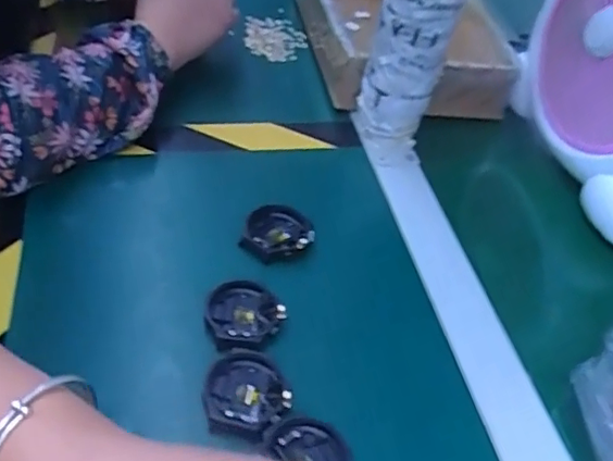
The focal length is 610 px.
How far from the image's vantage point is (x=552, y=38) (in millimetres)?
570

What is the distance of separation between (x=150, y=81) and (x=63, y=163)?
0.10m

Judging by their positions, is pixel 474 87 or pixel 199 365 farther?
pixel 474 87

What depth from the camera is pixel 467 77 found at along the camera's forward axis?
1.897 ft

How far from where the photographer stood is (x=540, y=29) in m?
0.59

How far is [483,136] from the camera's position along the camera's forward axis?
635 mm

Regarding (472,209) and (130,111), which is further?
(472,209)

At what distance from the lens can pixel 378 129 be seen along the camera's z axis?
533 mm

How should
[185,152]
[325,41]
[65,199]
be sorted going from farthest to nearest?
[325,41] → [185,152] → [65,199]

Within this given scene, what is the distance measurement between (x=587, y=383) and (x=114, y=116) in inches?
15.42

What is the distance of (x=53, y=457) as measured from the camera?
0.661 feet

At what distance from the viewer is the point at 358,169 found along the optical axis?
21.18 inches

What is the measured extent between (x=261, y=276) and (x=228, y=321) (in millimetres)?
44

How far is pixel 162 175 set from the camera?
487 millimetres

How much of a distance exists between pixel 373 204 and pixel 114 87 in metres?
0.24

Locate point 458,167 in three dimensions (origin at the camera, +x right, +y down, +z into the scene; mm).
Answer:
(162, -67, 662)

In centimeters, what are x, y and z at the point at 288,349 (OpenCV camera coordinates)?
(-1.2, 7.6, 39.0)

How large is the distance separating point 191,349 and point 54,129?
0.20 metres

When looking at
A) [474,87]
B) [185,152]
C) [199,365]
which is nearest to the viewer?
[199,365]

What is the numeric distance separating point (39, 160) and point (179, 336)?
17.2cm

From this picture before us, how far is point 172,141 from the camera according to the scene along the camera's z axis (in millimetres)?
514

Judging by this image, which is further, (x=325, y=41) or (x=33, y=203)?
(x=325, y=41)

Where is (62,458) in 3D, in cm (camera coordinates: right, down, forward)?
(-8.2, 7.7, 20.1)
